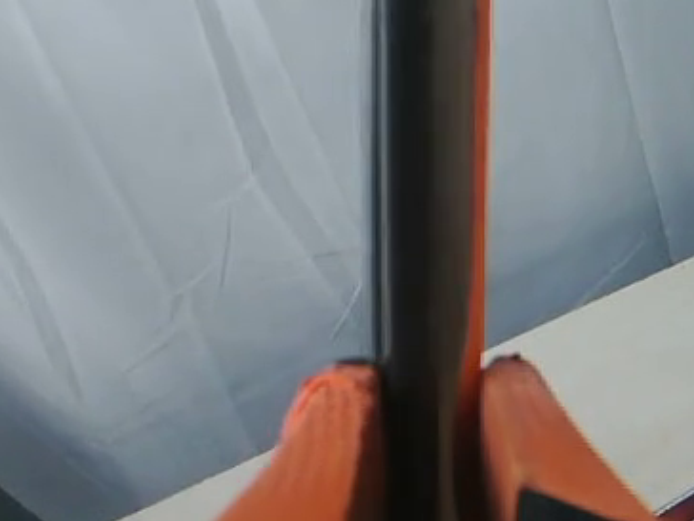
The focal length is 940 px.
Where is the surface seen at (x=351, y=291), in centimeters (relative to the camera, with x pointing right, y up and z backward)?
(0.4, -2.5, -78.4)

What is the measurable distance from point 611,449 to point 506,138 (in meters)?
0.28

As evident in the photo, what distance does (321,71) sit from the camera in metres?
0.71

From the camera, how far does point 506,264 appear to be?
2.654ft

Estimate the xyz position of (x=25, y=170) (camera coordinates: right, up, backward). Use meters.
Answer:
(-0.226, 0.064, -0.684)

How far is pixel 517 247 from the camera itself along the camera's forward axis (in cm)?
80.6

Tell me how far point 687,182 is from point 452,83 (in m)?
0.79

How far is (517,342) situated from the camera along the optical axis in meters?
0.73

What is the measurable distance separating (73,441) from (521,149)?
42.7cm

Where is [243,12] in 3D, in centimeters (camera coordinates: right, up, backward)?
(-7.6, 18.0, -67.8)

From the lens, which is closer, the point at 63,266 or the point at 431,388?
the point at 431,388

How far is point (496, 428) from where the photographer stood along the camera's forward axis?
0.10m

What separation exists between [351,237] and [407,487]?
2.183 ft

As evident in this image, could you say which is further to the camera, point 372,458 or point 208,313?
point 208,313

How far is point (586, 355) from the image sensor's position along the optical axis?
27.10 inches

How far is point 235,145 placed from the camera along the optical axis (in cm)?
71.9

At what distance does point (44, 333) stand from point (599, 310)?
42.5 centimetres

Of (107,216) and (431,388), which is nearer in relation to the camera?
(431,388)

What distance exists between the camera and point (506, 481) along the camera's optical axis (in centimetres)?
9.2

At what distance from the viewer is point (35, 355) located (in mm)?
743

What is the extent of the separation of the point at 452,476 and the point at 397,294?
0.071 feet
